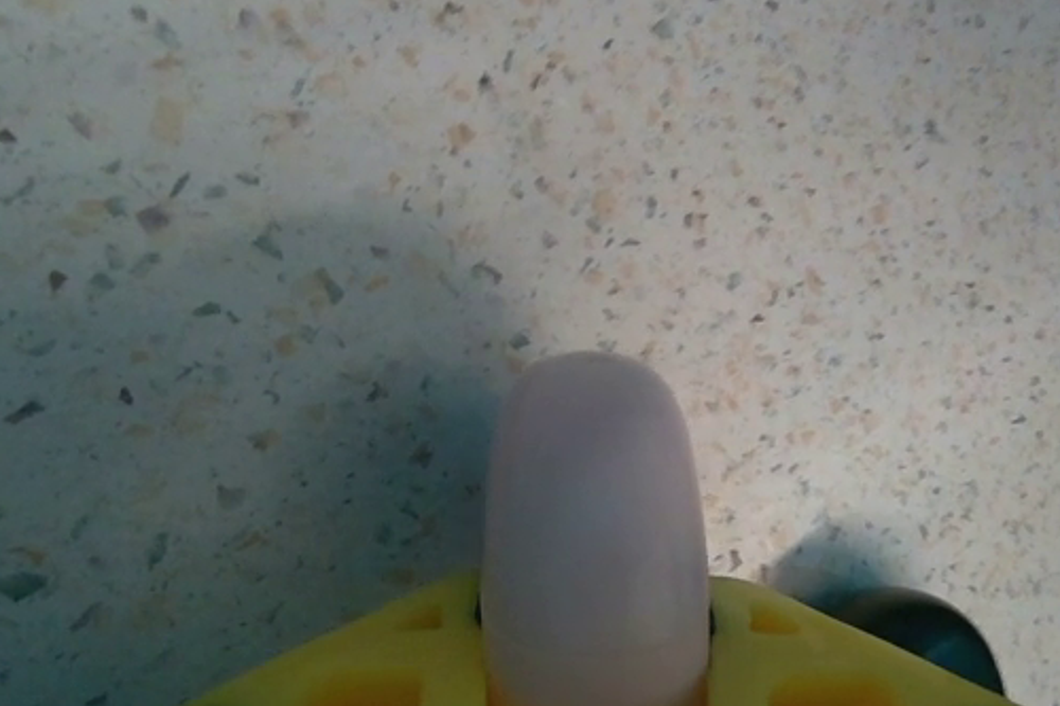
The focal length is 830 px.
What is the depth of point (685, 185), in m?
0.136
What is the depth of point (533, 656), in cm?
6.6
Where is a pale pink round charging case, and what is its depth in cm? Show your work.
Location: (598, 560)
Opposite edges: (480, 591), (709, 591)
Size in pixels = 709 - 480 = 229 px
Real size: about 2.0 cm
Distance = focal length * real size / size in pixels = 830 * 2.0 / 229 = 7.2 cm
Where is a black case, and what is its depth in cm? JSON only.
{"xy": [927, 632], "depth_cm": 13.4}
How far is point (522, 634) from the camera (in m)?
0.067
